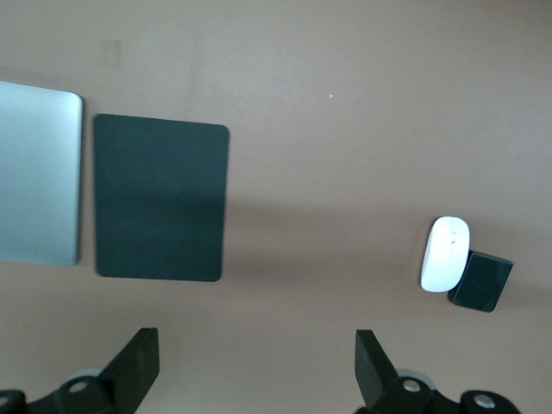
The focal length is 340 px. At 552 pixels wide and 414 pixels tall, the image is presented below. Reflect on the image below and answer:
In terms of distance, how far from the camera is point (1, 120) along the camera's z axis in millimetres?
378

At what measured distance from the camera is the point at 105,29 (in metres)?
0.377

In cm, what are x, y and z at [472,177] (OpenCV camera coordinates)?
(27.1, -4.7, 46.6)

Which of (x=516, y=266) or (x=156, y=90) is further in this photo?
(x=516, y=266)

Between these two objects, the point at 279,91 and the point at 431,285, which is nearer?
the point at 279,91

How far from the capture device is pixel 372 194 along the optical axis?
455 millimetres

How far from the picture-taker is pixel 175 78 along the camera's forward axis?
1.300 ft

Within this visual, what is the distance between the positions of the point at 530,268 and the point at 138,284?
57.6 centimetres

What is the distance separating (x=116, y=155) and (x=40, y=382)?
0.335 meters

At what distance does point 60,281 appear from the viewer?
432mm

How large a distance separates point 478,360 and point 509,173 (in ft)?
0.984

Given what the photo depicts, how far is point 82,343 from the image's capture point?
0.453 metres

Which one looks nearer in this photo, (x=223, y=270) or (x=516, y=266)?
(x=223, y=270)

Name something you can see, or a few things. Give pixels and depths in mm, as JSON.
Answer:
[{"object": "mouse", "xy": [446, 252], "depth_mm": 463}, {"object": "closed silver laptop", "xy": [39, 177], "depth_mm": 394}, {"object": "phone", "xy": [480, 281], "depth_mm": 489}]

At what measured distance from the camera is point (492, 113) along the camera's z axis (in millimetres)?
449

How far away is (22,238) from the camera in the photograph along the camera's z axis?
0.408m

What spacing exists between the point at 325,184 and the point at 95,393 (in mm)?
374

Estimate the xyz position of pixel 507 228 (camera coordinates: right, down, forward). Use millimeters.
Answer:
(338, 27, 489)
